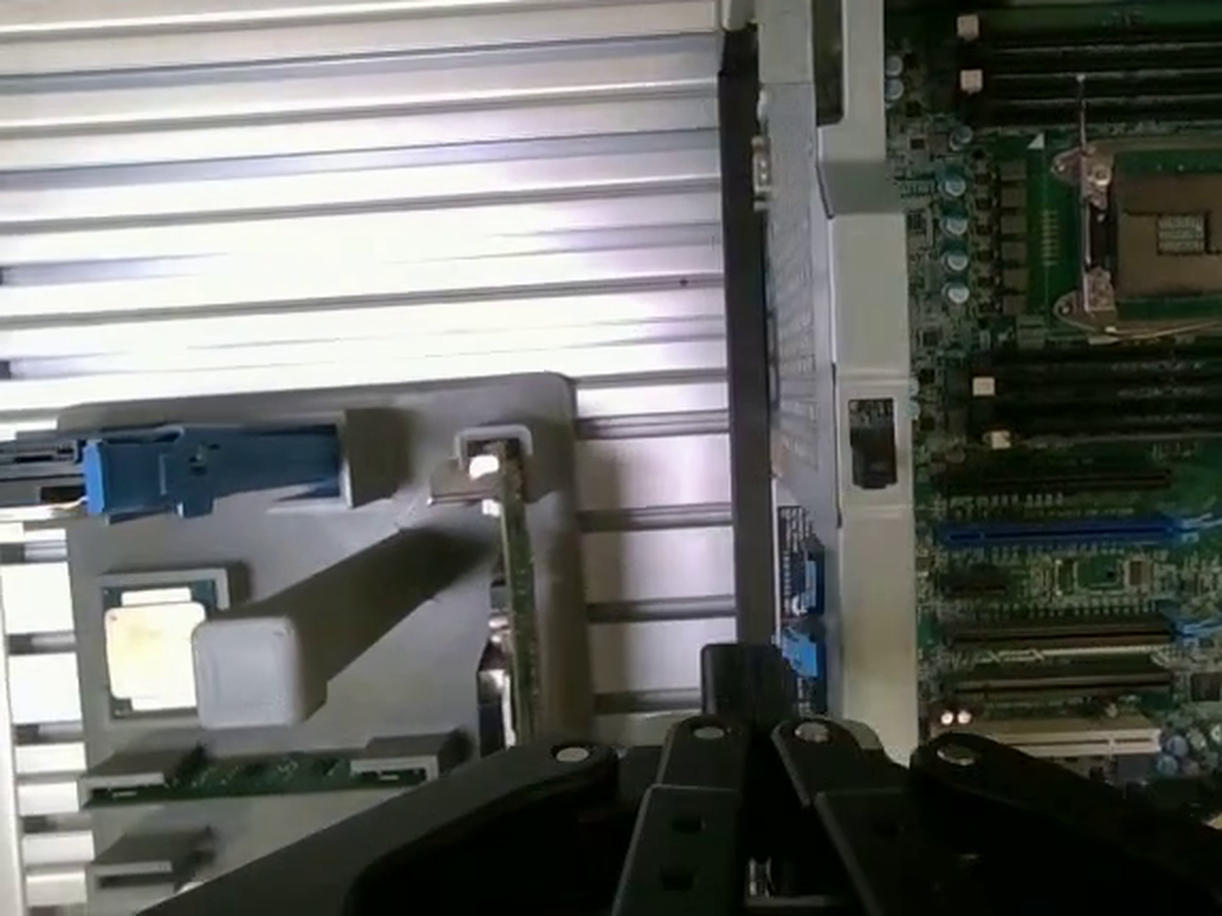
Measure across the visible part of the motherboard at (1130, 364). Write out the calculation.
Actual size ≈ 30.5 cm
Edges: (1120, 8), (1143, 779)
Size in pixels = √((1143 - 1120)² + (779 - 8)²) = 771 px
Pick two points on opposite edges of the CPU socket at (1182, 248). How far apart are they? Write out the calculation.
Actual size ≈ 7.1 cm
Edges: (1179, 139), (1185, 320)
Size in pixels = √((1185 - 1179)² + (320 - 139)²) = 181 px
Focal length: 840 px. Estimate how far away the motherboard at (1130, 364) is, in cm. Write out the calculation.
Depth = focal length × actual size / size in pixels = 840 × 30.5 / 771 = 33.2 cm
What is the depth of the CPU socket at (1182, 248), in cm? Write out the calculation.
Depth = focal length × actual size / size in pixels = 840 × 7.1 / 181 = 33.0 cm
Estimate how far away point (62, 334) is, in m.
0.358
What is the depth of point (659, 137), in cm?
34.9
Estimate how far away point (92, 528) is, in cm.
35.1
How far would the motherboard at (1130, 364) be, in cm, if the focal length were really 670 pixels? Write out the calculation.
Depth = focal length × actual size / size in pixels = 670 × 30.5 / 771 = 26.5 cm
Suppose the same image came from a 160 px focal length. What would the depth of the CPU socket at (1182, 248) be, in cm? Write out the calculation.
Depth = focal length × actual size / size in pixels = 160 × 7.1 / 181 = 6.3 cm
